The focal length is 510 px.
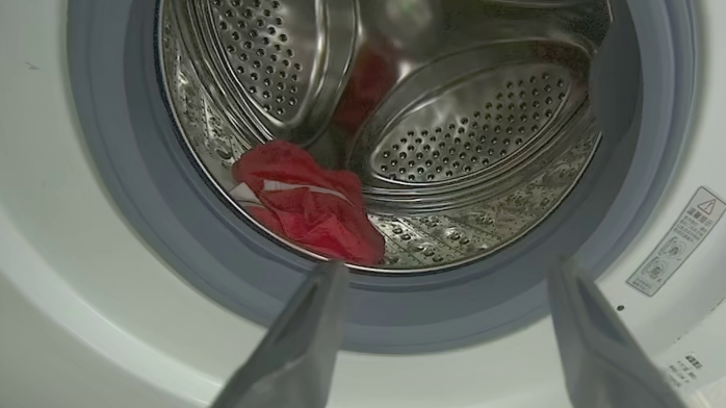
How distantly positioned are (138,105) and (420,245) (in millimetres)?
402

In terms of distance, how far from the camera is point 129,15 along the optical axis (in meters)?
0.289

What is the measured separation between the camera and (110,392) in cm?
40.5

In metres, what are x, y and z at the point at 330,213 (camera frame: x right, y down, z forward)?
(-0.030, 0.010, 0.490)

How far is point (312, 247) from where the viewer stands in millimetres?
473

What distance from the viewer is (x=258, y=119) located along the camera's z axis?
0.725 meters

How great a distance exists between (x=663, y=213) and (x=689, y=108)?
0.230 ft

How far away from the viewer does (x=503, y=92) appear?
671 millimetres

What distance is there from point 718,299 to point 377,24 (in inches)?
19.09

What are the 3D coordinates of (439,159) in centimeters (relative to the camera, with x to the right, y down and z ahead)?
(10.6, -6.1, 72.4)

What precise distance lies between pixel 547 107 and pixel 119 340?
21.86 inches

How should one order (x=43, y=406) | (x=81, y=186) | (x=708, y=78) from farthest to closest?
(x=43, y=406) > (x=81, y=186) > (x=708, y=78)

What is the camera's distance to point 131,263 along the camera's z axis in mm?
368

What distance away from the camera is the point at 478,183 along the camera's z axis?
71.9cm

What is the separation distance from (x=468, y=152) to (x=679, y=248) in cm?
42.5

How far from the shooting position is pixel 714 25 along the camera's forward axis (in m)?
0.242

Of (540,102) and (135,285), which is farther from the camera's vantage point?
(540,102)

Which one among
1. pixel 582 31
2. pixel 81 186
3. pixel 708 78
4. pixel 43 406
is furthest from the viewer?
pixel 582 31

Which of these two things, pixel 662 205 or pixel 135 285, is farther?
pixel 135 285

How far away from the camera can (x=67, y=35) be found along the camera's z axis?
0.970 feet

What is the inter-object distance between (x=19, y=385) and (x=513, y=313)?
365mm

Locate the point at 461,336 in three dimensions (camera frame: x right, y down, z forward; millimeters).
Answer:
(70, 97, 363)

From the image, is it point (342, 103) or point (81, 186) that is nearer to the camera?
point (81, 186)
